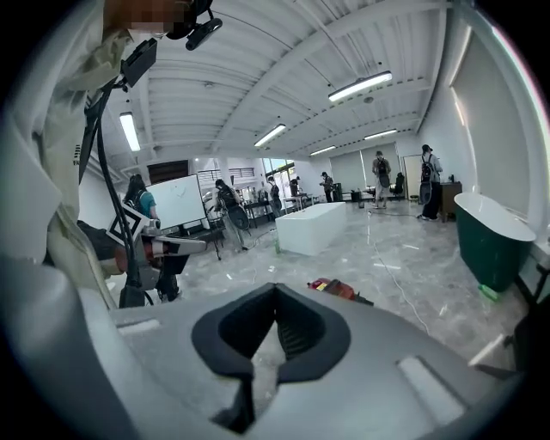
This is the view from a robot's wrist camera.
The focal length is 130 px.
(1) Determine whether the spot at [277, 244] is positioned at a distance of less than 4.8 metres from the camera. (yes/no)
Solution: yes
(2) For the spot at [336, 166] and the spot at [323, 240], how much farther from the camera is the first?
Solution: 3.21 metres
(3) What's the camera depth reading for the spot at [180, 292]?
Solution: 1.38 metres
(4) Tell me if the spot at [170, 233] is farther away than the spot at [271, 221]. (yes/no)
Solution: no
